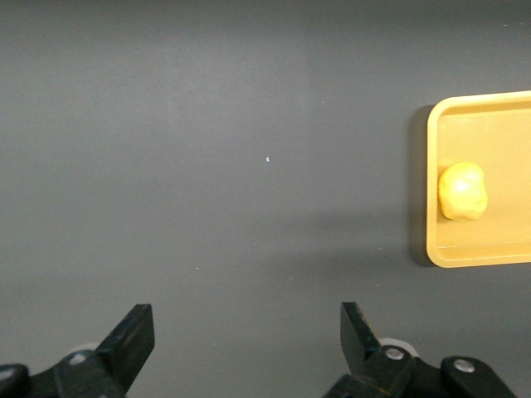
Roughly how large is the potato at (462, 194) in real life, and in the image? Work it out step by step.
Actual size ≈ 8.8 cm
Edge pixels: (462, 162), (462, 220)
Size in pixels = 220 − 162 = 58 px
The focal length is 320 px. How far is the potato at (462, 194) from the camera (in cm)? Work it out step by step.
Depth = focal length × actual size ÷ size in pixels = 320 × 8.8 ÷ 58 = 48.6 cm
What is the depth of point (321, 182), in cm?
51.2
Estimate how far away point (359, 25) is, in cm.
47.4
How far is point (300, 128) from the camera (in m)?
0.499
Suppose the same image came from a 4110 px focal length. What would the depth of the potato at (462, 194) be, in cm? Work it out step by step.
Depth = focal length × actual size ÷ size in pixels = 4110 × 8.8 ÷ 58 = 623.6 cm
